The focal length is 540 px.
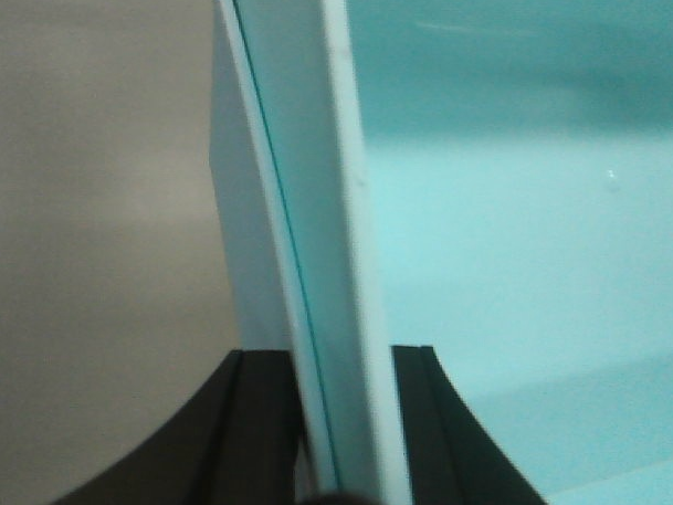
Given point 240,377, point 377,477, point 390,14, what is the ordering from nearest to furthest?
point 377,477
point 240,377
point 390,14

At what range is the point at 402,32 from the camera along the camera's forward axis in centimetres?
21.0

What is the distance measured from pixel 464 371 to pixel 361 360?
14.4 centimetres

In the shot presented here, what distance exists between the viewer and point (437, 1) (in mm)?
201

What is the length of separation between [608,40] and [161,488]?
0.826ft

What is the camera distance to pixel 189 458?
0.240 ft

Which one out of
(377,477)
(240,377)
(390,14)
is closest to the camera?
(377,477)

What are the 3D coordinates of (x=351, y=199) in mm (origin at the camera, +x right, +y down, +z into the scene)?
(2, -8, 78)

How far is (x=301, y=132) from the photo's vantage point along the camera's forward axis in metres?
0.096

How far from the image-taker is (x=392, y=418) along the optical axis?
74mm

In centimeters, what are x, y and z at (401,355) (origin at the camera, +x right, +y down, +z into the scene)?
(1.1, 1.8, 9.6)

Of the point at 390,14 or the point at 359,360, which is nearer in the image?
the point at 359,360

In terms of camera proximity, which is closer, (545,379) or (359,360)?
(359,360)

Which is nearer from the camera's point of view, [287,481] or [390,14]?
[287,481]

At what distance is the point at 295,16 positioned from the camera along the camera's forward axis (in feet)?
0.296

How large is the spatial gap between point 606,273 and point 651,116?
7.9cm

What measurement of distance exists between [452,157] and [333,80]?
0.142m

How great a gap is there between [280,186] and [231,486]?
2.32 inches

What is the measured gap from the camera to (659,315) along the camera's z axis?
0.787ft

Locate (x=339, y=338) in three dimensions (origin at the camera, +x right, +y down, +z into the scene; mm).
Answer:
(0, 13, 85)

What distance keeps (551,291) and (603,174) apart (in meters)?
0.056

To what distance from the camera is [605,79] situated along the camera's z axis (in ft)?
0.791

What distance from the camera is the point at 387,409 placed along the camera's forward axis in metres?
0.074
